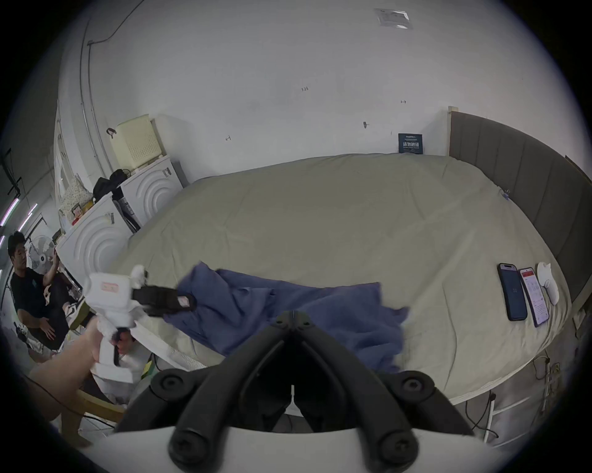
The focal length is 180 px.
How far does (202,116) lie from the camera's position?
1.033m

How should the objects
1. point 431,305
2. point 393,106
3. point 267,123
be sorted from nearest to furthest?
point 431,305 < point 393,106 < point 267,123

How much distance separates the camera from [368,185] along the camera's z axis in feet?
1.955

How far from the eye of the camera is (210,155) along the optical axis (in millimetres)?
1256

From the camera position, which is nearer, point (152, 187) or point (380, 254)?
point (380, 254)

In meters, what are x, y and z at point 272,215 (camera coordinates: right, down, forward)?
(-0.079, -0.071, 0.565)

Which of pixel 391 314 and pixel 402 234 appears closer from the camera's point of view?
pixel 391 314

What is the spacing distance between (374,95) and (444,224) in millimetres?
924

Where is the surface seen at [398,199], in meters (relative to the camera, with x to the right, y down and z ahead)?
(0.326, -0.120, 0.489)

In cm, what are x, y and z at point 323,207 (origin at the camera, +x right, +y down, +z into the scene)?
(8.7, -9.2, 54.0)

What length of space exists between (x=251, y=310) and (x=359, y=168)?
0.757m

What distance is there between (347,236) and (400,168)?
54.1 centimetres

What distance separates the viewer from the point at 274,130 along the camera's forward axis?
3.436ft

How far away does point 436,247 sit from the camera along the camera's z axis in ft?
1.056

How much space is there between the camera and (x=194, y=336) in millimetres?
259

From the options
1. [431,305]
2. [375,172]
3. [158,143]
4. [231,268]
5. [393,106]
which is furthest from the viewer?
[158,143]

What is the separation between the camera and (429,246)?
1.083ft

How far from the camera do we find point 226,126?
1.074m

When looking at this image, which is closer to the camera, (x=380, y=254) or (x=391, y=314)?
(x=391, y=314)

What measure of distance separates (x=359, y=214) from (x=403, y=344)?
1.168ft

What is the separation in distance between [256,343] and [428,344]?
288mm

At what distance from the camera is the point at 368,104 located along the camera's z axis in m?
0.814

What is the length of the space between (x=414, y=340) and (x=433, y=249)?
0.709 ft
